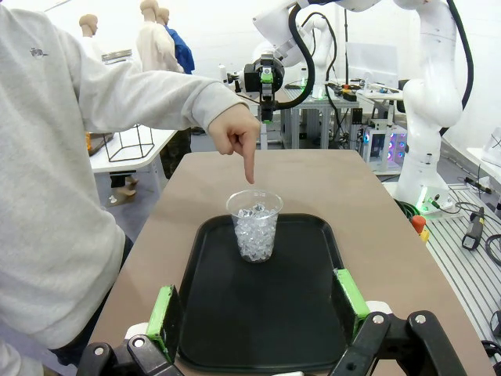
[INFO] width of the cup (inches): 2.8
[INFO] the cup longest visible dimension (inches): 4.7
[INFO] the cup camera range (inches): 17.0
